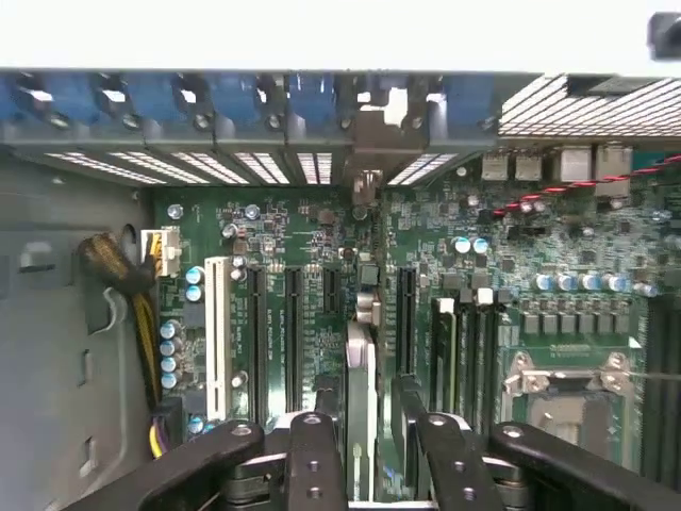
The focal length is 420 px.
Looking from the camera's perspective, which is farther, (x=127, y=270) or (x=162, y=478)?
(x=127, y=270)

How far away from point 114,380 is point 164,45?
0.562 feet

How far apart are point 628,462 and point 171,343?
0.269m

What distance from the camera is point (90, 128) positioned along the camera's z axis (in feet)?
0.387

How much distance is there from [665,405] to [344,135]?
0.253m

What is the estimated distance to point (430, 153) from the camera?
0.443 feet

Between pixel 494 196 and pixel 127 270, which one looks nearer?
pixel 127 270

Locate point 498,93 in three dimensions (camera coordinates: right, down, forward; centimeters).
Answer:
(4.2, -4.5, 11.1)

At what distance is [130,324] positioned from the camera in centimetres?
21.2

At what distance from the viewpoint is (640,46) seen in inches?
3.20

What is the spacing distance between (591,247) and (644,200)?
40 millimetres

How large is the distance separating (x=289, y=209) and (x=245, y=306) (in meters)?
0.059

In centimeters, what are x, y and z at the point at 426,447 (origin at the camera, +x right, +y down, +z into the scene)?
(1.9, 4.1, 9.1)

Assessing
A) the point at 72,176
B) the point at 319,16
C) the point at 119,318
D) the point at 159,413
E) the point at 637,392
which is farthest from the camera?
the point at 637,392

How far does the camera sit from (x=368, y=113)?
0.121m

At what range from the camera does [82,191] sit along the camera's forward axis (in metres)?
0.171

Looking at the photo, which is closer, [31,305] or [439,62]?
[439,62]

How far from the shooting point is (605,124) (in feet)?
0.546

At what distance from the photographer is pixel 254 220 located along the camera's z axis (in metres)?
0.230

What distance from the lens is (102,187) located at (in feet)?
0.611

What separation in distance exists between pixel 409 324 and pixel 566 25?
0.172 meters

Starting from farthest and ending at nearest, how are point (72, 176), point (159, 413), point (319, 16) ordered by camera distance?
point (159, 413) > point (72, 176) > point (319, 16)

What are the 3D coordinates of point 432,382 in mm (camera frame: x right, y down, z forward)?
(52, 69, 235)
